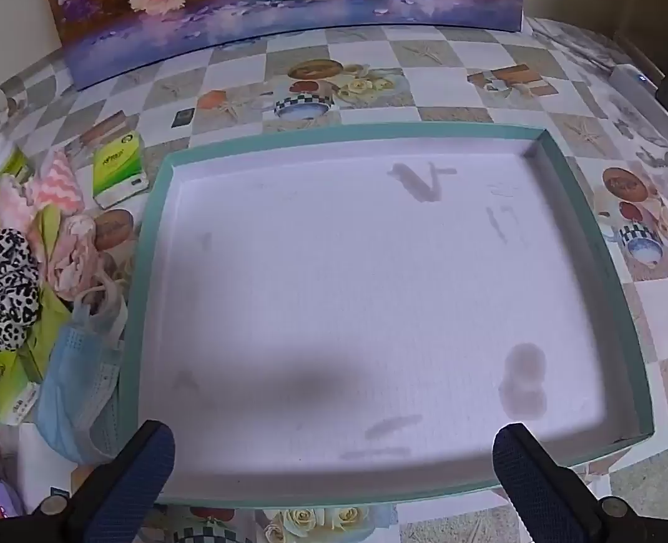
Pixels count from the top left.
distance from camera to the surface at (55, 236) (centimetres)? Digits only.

23.3

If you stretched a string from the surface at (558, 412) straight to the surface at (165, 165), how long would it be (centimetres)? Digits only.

30.9

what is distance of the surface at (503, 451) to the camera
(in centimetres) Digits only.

9.0

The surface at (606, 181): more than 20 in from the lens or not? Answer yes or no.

no

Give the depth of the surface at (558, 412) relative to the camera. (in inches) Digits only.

7.3

